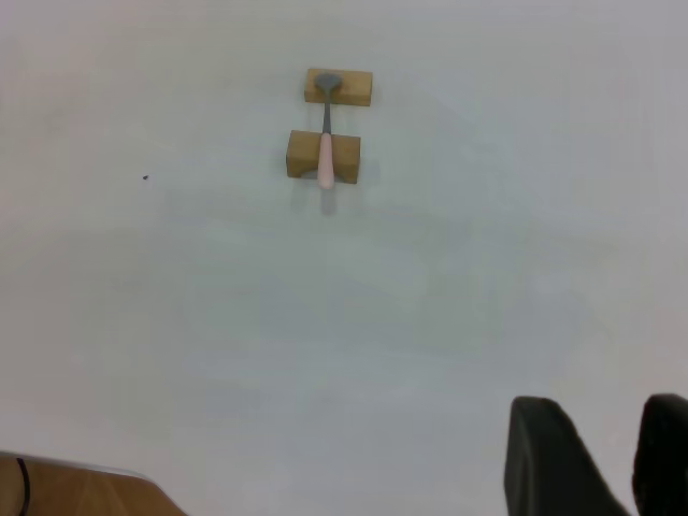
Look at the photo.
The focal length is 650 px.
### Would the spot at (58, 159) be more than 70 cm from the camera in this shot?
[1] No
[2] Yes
1

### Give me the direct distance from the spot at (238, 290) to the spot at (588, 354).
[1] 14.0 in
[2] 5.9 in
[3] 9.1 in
3

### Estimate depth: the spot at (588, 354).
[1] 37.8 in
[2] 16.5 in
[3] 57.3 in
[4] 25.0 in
2

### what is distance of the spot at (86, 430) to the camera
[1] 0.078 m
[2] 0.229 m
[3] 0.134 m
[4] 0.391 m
4

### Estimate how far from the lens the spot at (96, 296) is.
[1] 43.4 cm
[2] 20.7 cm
1

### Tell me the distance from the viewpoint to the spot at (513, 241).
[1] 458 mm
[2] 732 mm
1

